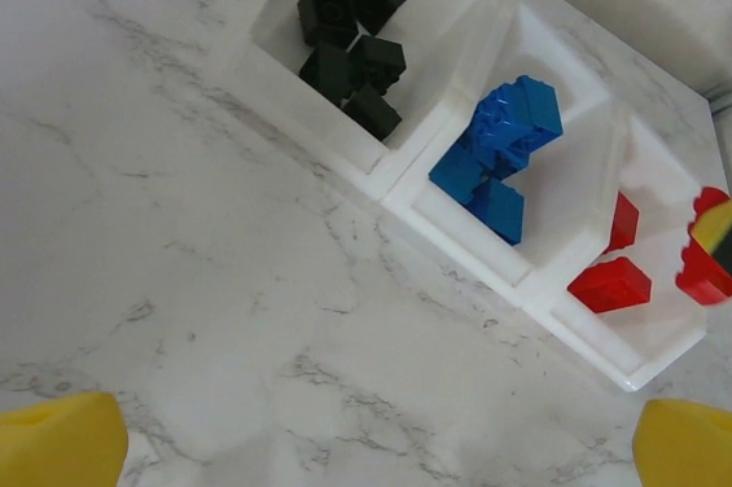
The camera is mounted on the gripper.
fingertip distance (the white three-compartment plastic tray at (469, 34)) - 291 millimetres
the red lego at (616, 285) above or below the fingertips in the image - above
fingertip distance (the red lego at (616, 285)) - 304 millimetres
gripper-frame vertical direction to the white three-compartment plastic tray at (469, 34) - up
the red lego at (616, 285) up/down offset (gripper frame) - down 112 millimetres
